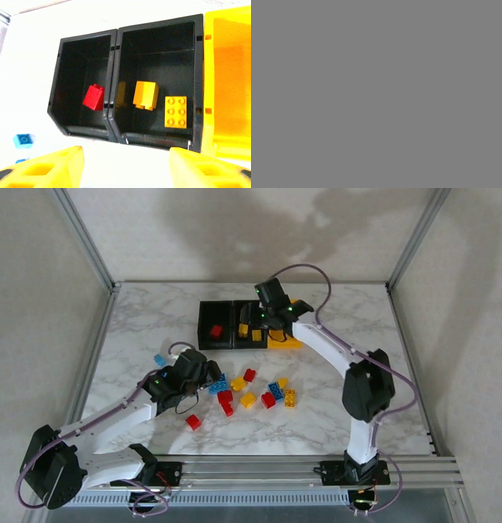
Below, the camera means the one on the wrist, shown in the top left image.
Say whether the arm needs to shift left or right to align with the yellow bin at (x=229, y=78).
Right.
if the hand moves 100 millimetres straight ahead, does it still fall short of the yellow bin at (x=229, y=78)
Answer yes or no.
Yes.
